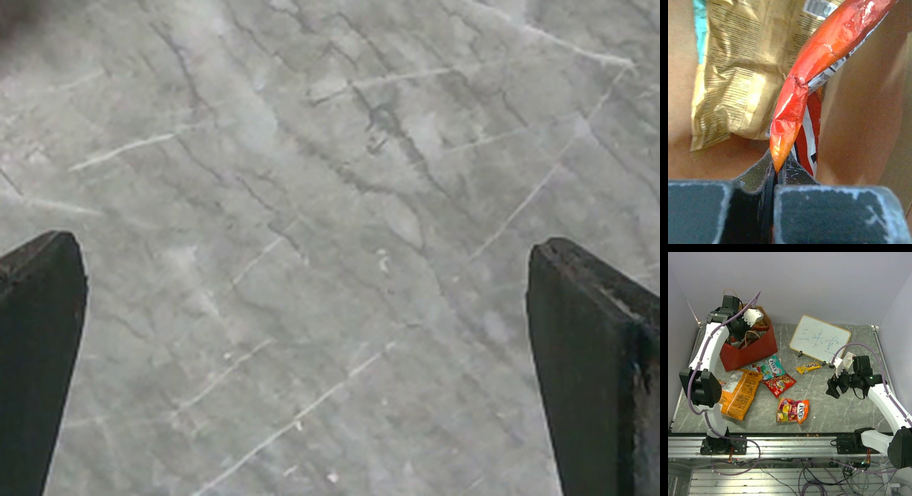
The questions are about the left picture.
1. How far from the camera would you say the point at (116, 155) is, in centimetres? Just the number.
26.4
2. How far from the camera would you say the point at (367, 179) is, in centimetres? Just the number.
25.9
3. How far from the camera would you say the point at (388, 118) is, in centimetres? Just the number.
25.6
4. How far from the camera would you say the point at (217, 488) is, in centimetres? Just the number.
27.8
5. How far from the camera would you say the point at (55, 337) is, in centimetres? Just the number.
13.5
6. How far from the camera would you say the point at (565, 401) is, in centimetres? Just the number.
13.1
